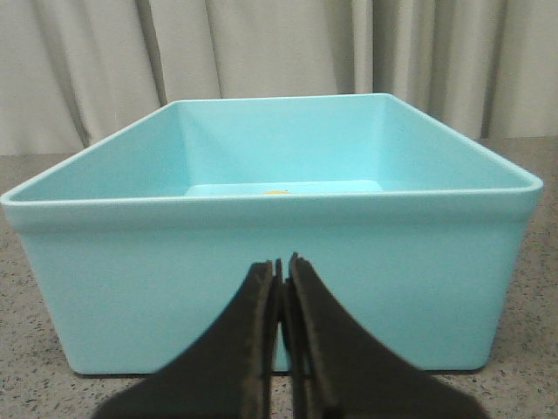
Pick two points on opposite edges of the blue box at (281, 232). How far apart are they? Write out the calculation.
Real span ≈ 22.0 cm
Edges: (20, 236), (523, 230)
Span in pixels = √((523 - 20)² + (236 - 230)²) = 503 px
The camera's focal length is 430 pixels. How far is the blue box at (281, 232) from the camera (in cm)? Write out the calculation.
Depth = focal length · real span / span in pixels = 430 · 22.0 / 503 = 18.8 cm
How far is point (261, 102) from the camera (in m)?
0.477
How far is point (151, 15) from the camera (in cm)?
62.9
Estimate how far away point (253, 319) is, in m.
0.085
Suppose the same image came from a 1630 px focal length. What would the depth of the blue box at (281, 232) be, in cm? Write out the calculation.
Depth = focal length · real span / span in pixels = 1630 · 22.0 / 503 = 71.3 cm
